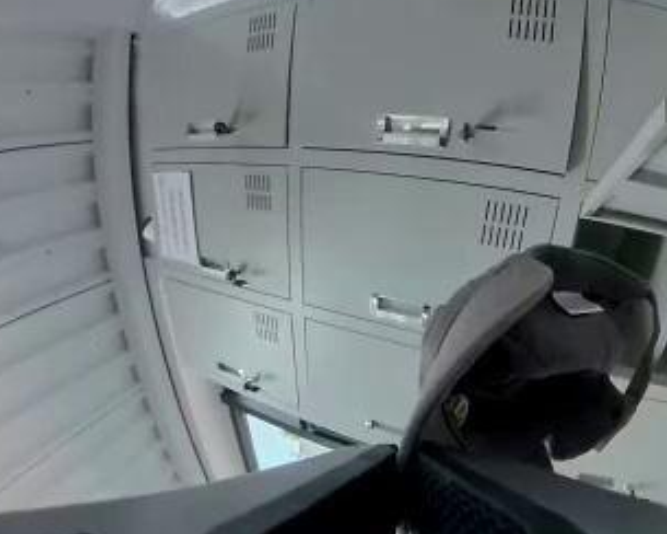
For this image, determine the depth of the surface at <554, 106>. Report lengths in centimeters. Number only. 33.8
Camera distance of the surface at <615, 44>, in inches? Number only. 11.0
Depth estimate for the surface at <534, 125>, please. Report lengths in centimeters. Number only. 35.7
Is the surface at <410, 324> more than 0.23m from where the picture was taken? Yep.
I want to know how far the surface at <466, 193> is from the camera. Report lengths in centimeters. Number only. 44.1
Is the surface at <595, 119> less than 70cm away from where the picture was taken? Yep.
